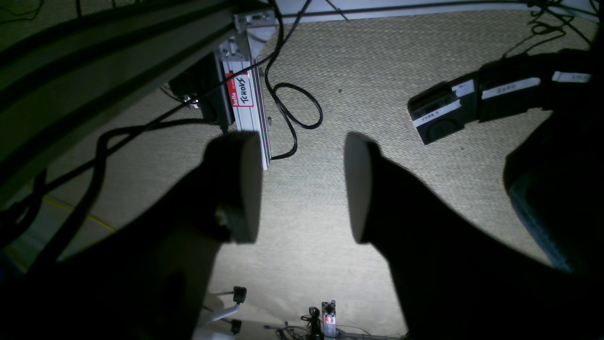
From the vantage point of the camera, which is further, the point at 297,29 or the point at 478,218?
the point at 478,218

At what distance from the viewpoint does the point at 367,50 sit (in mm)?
583

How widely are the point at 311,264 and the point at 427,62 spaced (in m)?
0.838

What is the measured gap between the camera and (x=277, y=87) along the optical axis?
2.128 feet

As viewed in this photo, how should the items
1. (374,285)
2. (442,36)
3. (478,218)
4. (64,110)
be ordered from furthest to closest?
1. (374,285)
2. (478,218)
3. (442,36)
4. (64,110)

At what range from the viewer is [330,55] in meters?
0.598

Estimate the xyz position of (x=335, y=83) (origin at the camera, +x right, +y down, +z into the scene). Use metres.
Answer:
(0.079, -0.212, 0.630)

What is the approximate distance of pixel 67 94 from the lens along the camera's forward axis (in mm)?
161

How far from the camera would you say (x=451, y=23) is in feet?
1.764

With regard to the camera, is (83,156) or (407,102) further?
(83,156)

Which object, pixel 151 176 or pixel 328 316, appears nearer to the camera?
pixel 151 176

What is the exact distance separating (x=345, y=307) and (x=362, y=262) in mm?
370

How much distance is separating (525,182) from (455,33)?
15.58 inches

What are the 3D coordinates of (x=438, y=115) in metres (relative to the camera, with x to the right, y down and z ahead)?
(0.300, -0.122, 0.573)

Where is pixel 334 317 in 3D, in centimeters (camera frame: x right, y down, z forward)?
(16.1, 74.6, 130.9)

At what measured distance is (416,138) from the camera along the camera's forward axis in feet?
2.265

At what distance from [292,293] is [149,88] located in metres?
1.201

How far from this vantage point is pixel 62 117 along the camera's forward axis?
0.160m

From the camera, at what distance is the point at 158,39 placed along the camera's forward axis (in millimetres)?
224

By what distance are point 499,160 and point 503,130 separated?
3.79 inches

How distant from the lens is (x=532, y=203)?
0.601 m

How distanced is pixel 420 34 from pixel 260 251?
908mm

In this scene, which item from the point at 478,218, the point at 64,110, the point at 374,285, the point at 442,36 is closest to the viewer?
the point at 64,110
